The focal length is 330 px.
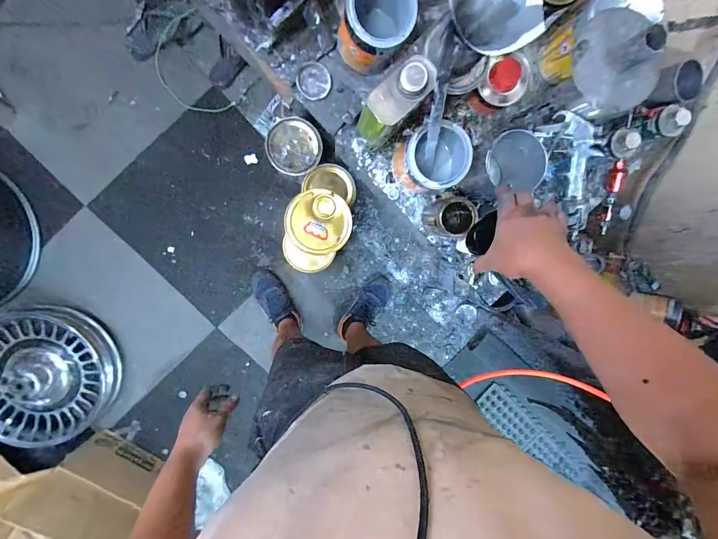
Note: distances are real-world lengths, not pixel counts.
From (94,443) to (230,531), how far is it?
119.7cm

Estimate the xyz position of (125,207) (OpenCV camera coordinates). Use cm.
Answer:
(-79.1, -20.9, 111.6)

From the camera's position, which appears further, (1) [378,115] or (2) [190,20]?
(2) [190,20]

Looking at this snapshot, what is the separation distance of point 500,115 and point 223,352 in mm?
1142

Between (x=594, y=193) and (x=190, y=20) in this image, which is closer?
(x=594, y=193)

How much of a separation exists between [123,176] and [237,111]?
0.439m

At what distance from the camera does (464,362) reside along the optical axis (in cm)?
127.0

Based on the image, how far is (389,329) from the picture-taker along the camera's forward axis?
1.246 metres

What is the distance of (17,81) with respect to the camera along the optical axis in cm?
102.7

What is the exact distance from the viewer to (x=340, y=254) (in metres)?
1.208

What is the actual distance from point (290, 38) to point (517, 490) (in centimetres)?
72.0

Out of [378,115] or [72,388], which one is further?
[72,388]

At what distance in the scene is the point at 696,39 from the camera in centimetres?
53.5

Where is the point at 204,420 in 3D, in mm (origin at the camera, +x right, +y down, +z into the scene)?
(-246, 240, 524)

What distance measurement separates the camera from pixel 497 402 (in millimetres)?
1234

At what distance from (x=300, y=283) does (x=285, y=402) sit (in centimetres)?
70.3

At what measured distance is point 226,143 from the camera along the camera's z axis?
1.135 meters

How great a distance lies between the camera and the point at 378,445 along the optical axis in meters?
0.281

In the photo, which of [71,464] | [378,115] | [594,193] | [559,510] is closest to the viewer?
[559,510]

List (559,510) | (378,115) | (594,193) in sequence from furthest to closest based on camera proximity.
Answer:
(594,193)
(378,115)
(559,510)

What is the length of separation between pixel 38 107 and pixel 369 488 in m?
1.473

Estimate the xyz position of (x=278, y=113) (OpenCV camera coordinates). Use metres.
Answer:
(-0.278, -0.541, 1.143)

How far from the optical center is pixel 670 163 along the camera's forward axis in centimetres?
68.4
